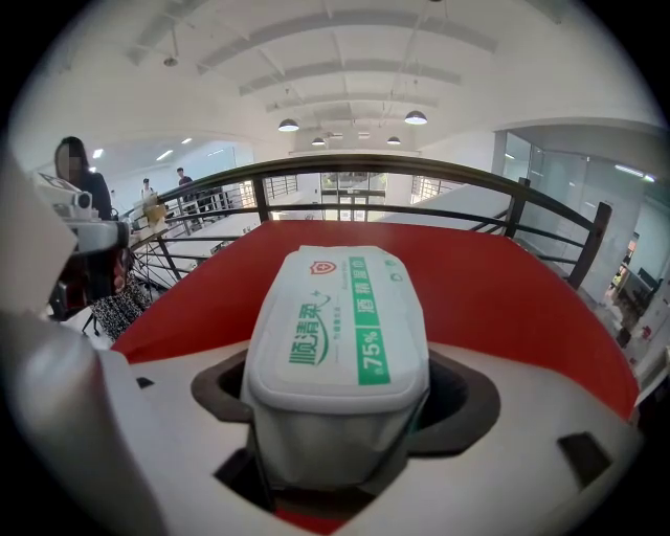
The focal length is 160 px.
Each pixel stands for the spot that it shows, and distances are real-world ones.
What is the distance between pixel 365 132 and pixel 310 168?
7.456 metres

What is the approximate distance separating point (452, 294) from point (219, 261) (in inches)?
23.75

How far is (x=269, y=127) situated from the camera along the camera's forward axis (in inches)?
180.44

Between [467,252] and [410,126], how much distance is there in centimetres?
800.4

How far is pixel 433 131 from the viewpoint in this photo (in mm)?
4057

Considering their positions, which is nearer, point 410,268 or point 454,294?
point 454,294

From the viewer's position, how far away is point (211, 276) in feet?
1.108

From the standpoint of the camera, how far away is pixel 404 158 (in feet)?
1.957

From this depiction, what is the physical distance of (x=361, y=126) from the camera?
5494 millimetres

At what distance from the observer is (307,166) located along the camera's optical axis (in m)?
0.671

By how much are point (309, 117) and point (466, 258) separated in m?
7.816

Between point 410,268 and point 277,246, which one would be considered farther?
point 277,246

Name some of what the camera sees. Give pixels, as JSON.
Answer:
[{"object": "packet", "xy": [341, 334]}]

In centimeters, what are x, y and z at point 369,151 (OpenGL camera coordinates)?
(155.5, 516.3, -631.9)

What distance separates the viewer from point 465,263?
0.367 meters

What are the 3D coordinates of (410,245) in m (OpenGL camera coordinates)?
(0.240, 0.053, -0.468)

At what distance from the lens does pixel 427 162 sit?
582 millimetres

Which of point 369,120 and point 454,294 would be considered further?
point 369,120
